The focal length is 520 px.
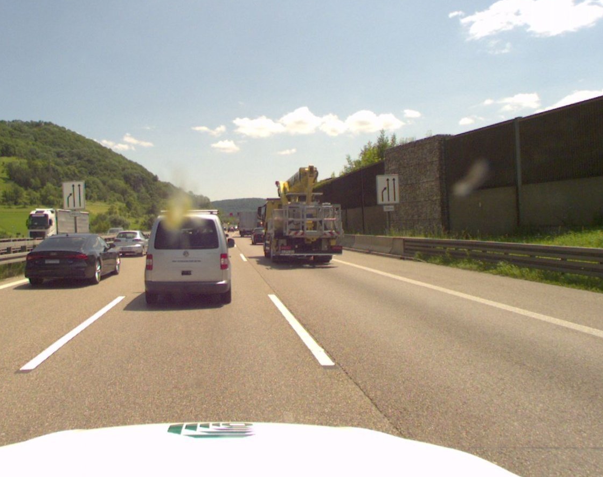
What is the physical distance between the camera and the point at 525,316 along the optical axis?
924 cm

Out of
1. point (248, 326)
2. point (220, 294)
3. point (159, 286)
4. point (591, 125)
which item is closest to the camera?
point (248, 326)

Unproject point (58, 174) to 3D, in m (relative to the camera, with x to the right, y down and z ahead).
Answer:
(-13.72, -3.56, 27.21)

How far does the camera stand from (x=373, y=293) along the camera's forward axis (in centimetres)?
1205

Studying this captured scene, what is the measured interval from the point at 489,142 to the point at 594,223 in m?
6.49

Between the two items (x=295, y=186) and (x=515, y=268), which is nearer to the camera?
(x=515, y=268)

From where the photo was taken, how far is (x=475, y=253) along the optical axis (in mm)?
18815

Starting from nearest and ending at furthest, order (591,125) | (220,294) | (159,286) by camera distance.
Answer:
1. (159,286)
2. (220,294)
3. (591,125)

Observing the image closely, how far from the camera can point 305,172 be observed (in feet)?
65.7

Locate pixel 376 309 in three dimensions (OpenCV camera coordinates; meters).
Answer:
(1.20, 1.24, 9.72)

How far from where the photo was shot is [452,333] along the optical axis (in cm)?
770

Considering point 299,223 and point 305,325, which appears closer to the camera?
point 305,325

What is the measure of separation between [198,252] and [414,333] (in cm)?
408

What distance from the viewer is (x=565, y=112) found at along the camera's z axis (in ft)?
72.0

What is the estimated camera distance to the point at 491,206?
26.1 metres

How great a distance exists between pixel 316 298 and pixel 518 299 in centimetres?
387

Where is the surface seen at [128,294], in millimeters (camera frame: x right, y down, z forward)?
(-3983, 1276, 11376)

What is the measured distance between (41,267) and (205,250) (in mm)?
5536

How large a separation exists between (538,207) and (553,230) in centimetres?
113

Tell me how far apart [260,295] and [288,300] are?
114 centimetres

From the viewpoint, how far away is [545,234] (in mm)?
21621

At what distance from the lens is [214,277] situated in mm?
9682

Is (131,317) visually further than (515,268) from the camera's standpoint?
No
